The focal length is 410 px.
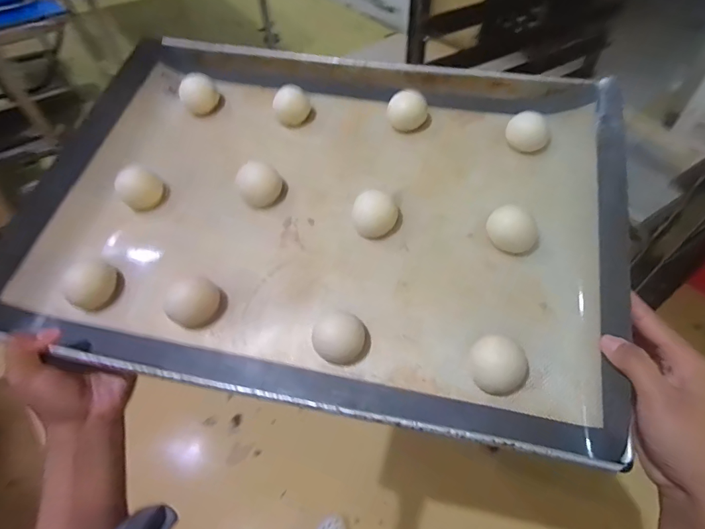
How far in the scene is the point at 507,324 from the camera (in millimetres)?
339

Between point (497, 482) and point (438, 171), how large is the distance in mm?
1227

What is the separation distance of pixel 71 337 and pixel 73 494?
13.1 cm

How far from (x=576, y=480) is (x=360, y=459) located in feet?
2.213

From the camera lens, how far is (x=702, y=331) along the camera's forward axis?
1696 millimetres

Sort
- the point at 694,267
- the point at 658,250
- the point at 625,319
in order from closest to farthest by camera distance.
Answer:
1. the point at 625,319
2. the point at 658,250
3. the point at 694,267

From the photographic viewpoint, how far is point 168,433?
1.448 meters

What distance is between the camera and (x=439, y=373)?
32.2 centimetres

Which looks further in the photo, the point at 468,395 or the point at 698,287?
the point at 698,287

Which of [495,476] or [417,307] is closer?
[417,307]

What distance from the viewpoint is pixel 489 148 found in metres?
0.426

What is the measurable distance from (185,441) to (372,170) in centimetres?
137.8

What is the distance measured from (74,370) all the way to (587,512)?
138.1 cm

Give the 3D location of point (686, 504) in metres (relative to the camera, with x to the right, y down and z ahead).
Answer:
(0.214, 0.153, 0.245)

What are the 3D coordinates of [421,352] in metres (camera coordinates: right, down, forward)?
(0.058, 0.073, 0.330)

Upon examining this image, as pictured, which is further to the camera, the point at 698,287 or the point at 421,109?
the point at 698,287

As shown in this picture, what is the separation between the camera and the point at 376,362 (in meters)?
0.333

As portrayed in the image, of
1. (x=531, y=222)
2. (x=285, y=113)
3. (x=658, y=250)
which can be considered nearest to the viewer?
(x=531, y=222)

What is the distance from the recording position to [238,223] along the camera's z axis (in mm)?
415

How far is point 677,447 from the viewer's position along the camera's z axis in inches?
9.71

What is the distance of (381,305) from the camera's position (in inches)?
14.14

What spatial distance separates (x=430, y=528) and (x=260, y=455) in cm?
60.9

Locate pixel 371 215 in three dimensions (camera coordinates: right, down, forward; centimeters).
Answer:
(1.9, -4.6, 38.3)
